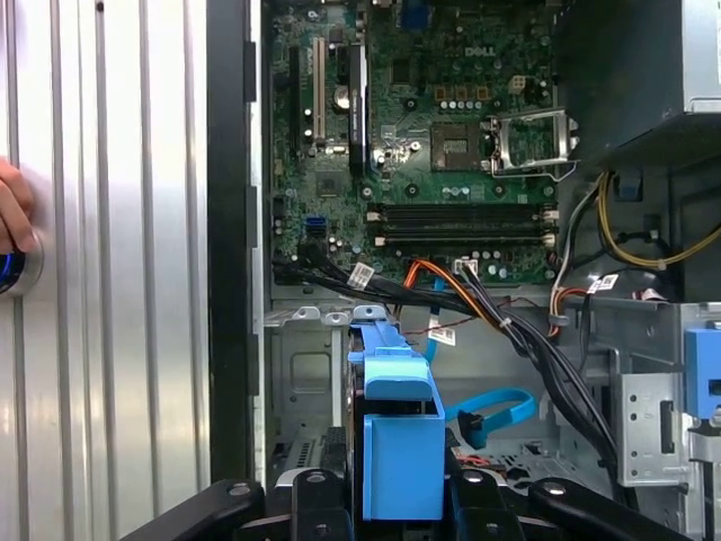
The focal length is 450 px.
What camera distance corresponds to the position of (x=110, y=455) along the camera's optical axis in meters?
0.397

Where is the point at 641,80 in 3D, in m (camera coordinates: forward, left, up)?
(0.279, -0.179, 0.123)

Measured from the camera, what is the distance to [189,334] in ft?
1.310

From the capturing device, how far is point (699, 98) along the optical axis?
244 millimetres

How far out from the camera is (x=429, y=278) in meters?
0.361

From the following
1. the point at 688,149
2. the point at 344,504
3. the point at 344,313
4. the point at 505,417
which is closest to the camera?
the point at 344,504

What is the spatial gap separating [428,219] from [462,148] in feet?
0.230

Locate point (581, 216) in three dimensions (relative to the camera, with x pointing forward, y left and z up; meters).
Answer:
(0.378, -0.191, 0.050)

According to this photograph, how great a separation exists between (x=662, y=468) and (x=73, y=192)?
0.486 metres

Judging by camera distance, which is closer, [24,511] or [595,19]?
[595,19]

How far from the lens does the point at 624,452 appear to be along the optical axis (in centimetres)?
23.8

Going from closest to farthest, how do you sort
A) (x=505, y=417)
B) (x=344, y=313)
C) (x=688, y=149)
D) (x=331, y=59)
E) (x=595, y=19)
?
(x=505, y=417), (x=344, y=313), (x=688, y=149), (x=595, y=19), (x=331, y=59)

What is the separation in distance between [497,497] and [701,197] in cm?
37.4

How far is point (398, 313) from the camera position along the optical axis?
32.9cm

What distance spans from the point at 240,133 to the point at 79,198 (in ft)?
0.852

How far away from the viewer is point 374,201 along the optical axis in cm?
38.3

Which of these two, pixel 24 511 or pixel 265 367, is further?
pixel 24 511

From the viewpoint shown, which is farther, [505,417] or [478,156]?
[478,156]

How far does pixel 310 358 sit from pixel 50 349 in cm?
23.5

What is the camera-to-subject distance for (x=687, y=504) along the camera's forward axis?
0.240m

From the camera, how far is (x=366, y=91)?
1.037ft

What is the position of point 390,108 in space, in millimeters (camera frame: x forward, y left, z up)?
(385, -28, 144)

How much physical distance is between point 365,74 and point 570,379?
0.831 ft
